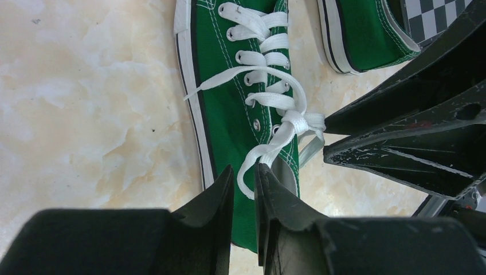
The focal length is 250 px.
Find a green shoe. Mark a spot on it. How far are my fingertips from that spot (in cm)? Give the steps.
Where the fingertips would meet: at (247, 169), depth ≈ 14.9 cm
Green shoe: at (250, 117), depth ≈ 16.9 cm
Forward = object depth - fingertip depth = 16.9 - 14.9 = 2.0 cm
Right of the fingertips ≈ 0.2 cm
Down from the fingertips ≈ -3.3 cm
Total distance = √(forward² + right² + down²) = √(2.0² + 0.2² + (-3.3)²) = 3.9 cm
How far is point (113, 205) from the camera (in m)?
0.18
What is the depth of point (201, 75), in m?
0.18
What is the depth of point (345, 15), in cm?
24.3
